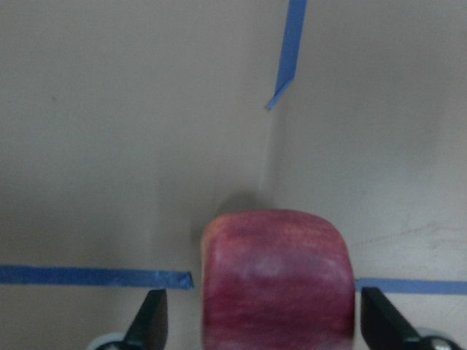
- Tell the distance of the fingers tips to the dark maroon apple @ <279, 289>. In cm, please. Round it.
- About 2 cm.
